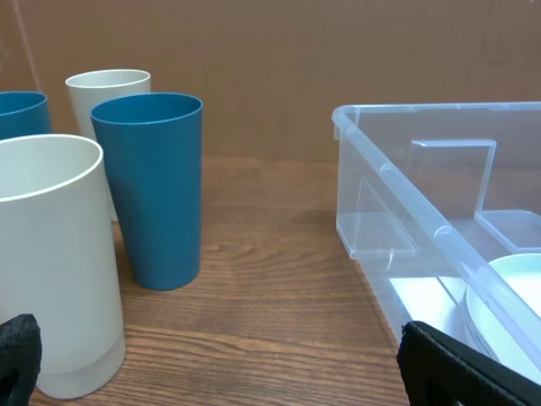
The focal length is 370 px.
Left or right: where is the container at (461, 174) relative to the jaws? right
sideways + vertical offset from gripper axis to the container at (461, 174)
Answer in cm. right by 26.7 cm and down by 7.7 cm
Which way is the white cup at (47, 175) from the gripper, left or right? left
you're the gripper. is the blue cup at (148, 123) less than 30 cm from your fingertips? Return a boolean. true
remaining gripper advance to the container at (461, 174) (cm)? 31.1 cm
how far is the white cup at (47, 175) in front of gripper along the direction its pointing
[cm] 15.8 cm
